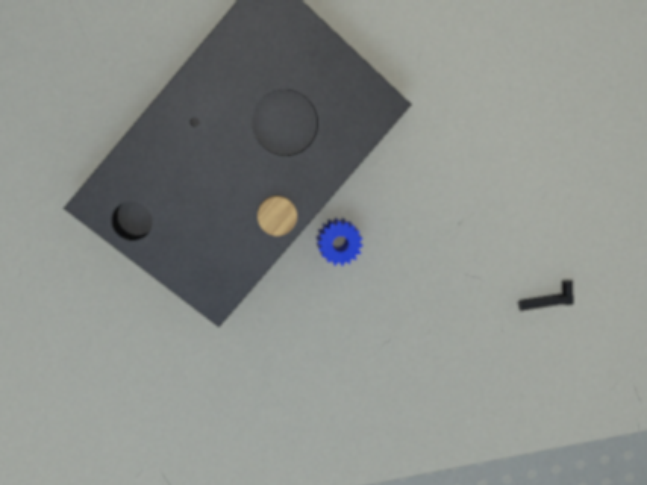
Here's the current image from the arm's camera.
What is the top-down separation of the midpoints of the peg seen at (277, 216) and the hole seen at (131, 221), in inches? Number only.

3

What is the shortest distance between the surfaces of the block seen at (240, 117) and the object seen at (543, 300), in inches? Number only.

5

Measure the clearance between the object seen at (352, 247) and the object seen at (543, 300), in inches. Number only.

4

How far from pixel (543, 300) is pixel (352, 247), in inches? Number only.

5

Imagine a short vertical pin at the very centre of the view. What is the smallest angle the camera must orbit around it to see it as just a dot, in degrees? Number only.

11

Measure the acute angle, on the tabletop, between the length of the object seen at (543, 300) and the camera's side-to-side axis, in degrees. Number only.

7

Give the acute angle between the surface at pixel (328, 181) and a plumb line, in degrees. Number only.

90

